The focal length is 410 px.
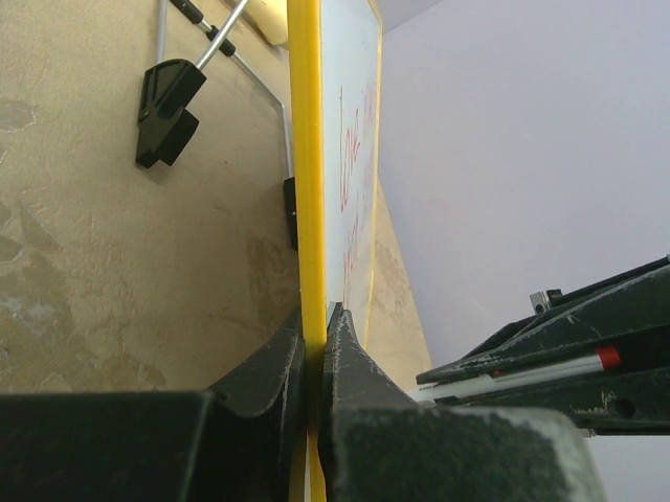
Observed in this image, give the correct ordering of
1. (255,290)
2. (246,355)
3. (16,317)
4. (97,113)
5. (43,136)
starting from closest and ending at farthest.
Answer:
(16,317)
(43,136)
(97,113)
(246,355)
(255,290)

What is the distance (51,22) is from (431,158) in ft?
1.856

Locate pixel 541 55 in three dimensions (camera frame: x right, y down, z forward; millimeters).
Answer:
(309, -306, 623)

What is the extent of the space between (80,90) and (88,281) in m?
0.104

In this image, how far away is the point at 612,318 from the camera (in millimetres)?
172

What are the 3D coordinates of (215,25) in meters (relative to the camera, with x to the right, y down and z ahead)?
(-0.112, -0.203, 0.358)

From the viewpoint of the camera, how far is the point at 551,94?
613 mm

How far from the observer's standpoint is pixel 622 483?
542 millimetres

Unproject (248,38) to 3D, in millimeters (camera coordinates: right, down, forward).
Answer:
(-94, -219, 409)

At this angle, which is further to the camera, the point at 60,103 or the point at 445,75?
the point at 445,75

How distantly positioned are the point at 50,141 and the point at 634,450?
0.706 meters

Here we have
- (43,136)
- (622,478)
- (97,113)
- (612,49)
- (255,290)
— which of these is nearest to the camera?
(43,136)

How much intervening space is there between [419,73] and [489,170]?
0.217 m

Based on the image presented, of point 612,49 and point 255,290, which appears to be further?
point 612,49

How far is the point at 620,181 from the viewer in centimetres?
56.5

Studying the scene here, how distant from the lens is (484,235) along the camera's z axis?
640 millimetres

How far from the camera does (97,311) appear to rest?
7.14 inches

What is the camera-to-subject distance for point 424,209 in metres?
0.685

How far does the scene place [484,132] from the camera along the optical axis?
652mm

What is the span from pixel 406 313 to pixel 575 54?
46.1 centimetres

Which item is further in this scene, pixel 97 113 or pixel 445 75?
pixel 445 75

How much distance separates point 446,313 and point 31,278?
0.581 meters

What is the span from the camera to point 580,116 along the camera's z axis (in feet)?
1.947
